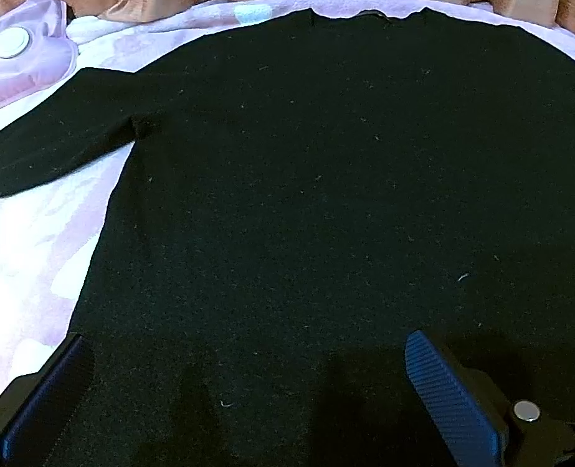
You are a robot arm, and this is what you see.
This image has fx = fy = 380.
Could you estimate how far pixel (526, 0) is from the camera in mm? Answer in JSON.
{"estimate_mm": 344}

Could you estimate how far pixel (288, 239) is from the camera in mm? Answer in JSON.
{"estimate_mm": 215}

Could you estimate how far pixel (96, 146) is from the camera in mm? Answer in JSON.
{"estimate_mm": 282}

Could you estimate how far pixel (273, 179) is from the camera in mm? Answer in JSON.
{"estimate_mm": 246}

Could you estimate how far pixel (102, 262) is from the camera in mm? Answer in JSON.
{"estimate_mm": 215}

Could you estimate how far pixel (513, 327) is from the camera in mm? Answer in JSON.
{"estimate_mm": 170}

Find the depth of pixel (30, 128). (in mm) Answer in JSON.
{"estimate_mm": 311}

